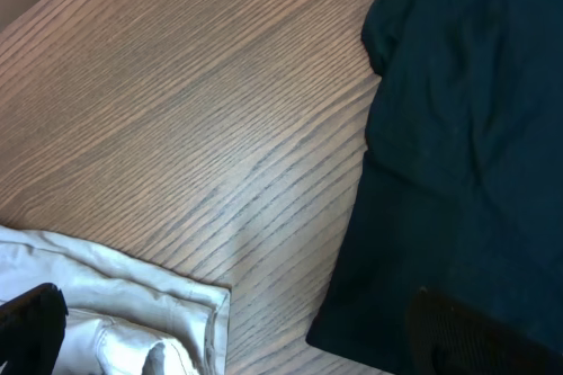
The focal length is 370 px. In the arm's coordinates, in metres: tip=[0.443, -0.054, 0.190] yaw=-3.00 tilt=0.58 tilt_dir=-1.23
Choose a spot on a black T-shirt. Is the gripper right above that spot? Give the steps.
Black T-shirt: pixel (475, 223)
Where the gripper would land: (269, 249)
Error right in the image ≈ 0.148 m
Error up in the image ≈ 0.021 m
Image right, in the arm's axes = (cos(yaw), sin(yaw)) = (cos(-3.00), sin(-3.00)) = (-0.990, -0.141)
Image up, in the arm's axes = (-sin(yaw), cos(yaw)) = (0.141, -0.990)
Move = error right × image right + error up × image up = 0.148 × (-0.990, -0.141) + 0.021 × (0.141, -0.990) = (-0.144, -0.042) m
New position = tip + move = (0.443, -0.054) + (-0.144, -0.042) = (0.299, -0.096) m
Length of the move = √((-0.144)² + (-0.042)²) = 0.150 m
Lined up (within 0.02 m)? 0.150 ≥ 0.02, so no
